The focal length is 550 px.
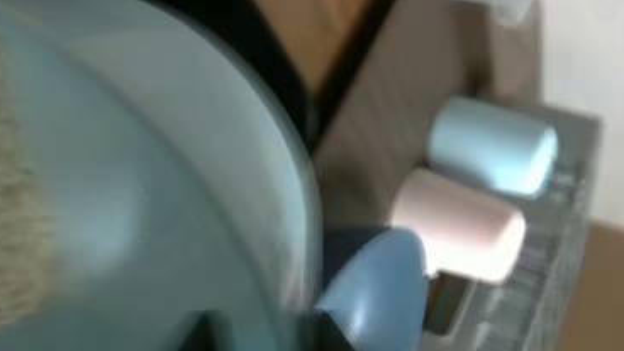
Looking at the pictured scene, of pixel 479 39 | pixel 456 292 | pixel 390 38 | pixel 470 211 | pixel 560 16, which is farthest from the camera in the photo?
pixel 560 16

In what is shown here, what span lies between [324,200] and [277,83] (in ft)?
0.468

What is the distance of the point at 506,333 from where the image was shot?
58.5 centimetres

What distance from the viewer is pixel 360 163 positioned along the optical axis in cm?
36.2

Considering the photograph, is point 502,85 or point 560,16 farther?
point 560,16

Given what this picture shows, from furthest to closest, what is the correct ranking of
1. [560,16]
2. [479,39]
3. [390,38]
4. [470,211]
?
[560,16] → [479,39] → [470,211] → [390,38]

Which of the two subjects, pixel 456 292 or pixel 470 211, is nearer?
pixel 470 211

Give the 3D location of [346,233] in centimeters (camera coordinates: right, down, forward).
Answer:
(1.8, 3.1, 30.6)

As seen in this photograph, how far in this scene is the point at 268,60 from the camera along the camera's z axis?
19.0 centimetres

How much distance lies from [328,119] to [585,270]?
971mm

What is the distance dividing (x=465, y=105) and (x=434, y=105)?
3.4cm

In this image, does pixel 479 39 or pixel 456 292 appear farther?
pixel 456 292

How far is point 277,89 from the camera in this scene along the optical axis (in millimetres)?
204

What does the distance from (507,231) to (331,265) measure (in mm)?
189

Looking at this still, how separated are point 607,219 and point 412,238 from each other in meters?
0.923

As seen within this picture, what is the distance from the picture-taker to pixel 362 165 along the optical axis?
366 mm

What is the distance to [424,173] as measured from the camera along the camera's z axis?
0.452 meters

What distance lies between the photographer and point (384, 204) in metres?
0.418

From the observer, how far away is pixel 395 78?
0.372 m

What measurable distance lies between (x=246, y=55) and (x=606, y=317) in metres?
1.069

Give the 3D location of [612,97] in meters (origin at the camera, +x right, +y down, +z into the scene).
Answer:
(0.410, -0.108, 0.783)

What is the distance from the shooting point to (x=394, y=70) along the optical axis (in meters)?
0.364

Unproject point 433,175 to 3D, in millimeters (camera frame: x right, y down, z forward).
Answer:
(96, -1, 452)
